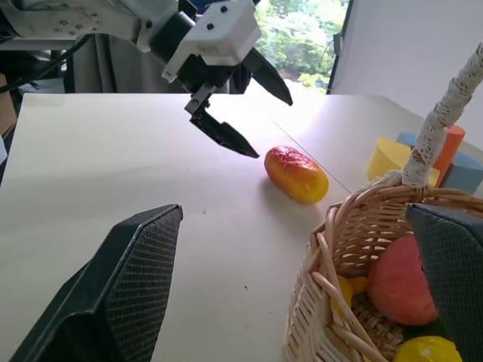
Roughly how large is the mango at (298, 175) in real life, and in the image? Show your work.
True span ~ 9.1 cm
Opposite edges: (268, 153), (324, 195)
Apparent span = sqrt((324 - 268)**2 + (195 - 153)**2) = 70 px
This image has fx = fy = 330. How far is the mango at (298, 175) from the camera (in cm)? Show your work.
Depth = focal length * true span / apparent span = 330 * 9.1 / 70 = 42.9 cm
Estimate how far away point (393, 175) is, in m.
0.260
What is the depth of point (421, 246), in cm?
9.5
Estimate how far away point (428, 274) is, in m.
0.091
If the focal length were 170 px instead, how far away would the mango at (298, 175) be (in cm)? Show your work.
Depth = focal length * true span / apparent span = 170 * 9.1 / 70 = 22.1 cm
